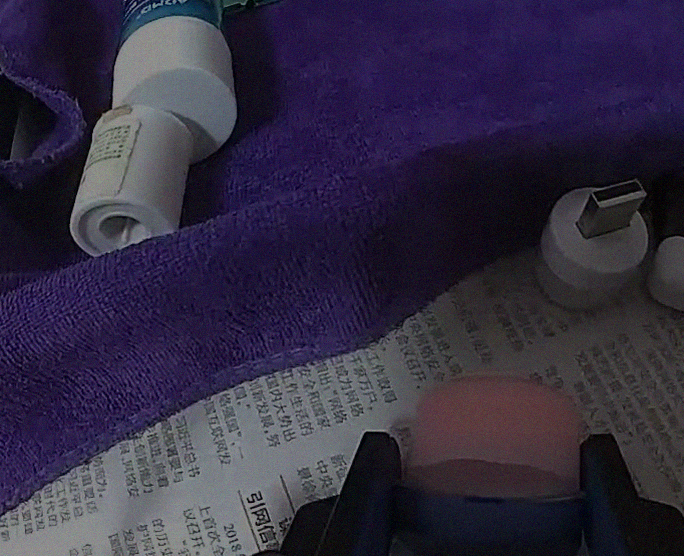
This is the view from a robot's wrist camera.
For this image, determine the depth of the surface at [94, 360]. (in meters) 0.124
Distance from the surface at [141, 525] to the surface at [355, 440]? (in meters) 0.053
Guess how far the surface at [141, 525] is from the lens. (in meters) 0.127
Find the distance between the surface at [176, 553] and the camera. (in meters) 0.122
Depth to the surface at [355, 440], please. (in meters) 0.131
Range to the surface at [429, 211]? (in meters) 0.123
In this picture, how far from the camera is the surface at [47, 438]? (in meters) 0.129
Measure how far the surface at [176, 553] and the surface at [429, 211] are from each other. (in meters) 0.091
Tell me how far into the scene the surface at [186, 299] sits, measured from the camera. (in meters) 0.122
